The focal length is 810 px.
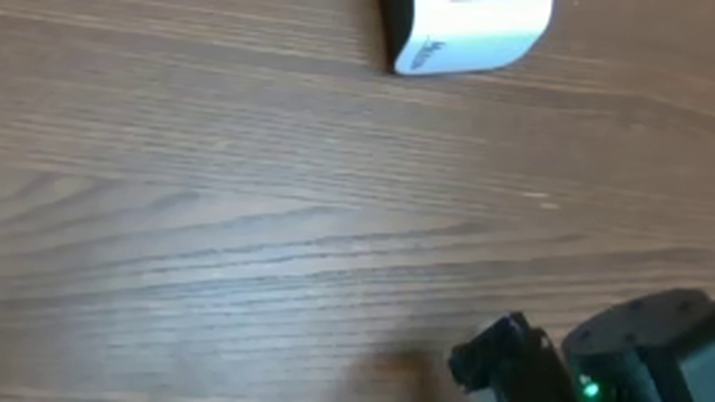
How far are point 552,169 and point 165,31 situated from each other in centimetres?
26.4

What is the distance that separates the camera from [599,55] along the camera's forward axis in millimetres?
577

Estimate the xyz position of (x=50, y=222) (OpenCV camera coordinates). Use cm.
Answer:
(-17.3, 1.2, 44.3)

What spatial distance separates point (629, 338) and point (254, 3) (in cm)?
31.6

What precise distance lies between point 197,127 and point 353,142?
97mm

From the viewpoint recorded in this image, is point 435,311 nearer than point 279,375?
No

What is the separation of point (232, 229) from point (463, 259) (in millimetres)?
148

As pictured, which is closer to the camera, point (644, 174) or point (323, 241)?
point (323, 241)

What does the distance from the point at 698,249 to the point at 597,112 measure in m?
0.118

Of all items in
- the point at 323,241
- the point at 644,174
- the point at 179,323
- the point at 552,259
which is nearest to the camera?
the point at 179,323

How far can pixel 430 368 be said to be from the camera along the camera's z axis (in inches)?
19.48

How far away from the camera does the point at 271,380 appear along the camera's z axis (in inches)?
18.24

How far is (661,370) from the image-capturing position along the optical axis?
0.279m

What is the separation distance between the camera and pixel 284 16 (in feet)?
1.677

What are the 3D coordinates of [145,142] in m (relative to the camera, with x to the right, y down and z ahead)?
(-0.125, -0.034, 0.469)

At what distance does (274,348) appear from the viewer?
0.467 m

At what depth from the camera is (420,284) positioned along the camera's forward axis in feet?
1.654

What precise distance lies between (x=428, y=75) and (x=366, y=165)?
2.93 inches

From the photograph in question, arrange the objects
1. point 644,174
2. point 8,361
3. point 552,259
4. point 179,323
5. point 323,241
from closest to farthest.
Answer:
1. point 8,361
2. point 179,323
3. point 323,241
4. point 552,259
5. point 644,174

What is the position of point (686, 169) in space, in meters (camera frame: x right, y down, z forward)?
(0.227, -0.020, 0.581)

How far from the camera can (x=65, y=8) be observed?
47.0 centimetres

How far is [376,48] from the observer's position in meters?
0.526
